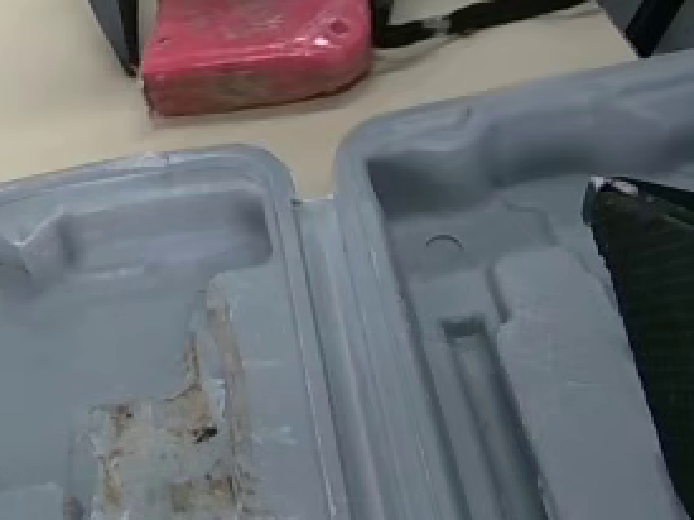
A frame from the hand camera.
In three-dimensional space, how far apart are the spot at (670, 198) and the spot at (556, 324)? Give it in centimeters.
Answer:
8.7
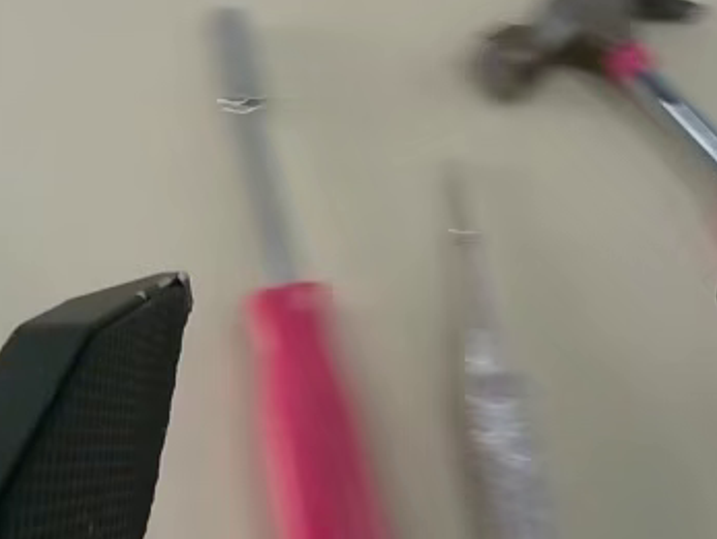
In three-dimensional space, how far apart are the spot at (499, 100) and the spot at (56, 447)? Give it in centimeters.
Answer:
17.3
